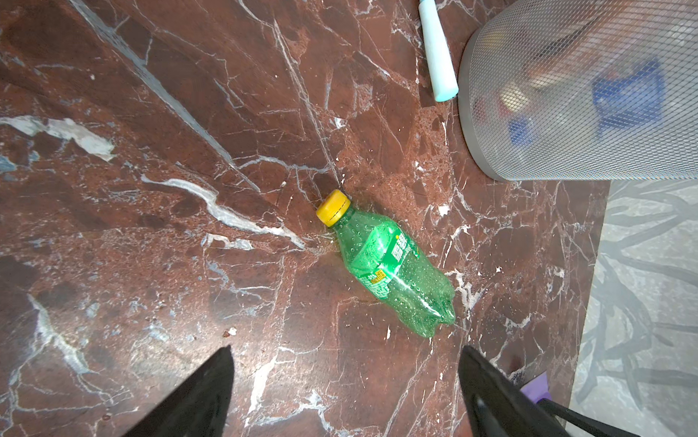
The spot at pixel <130, 287> sits 17cm from the camera.
The vector from the spot at pixel <348, 403> to the spot at pixel <98, 389> has a length of 20cm.
Depth-wise, the spot at pixel <294, 333> exceeds the spot at pixel <98, 389> by 7cm.
From the camera's viewpoint, the farther of the spot at pixel <257, 88> and the spot at pixel <388, 149> is the spot at pixel <388, 149>.
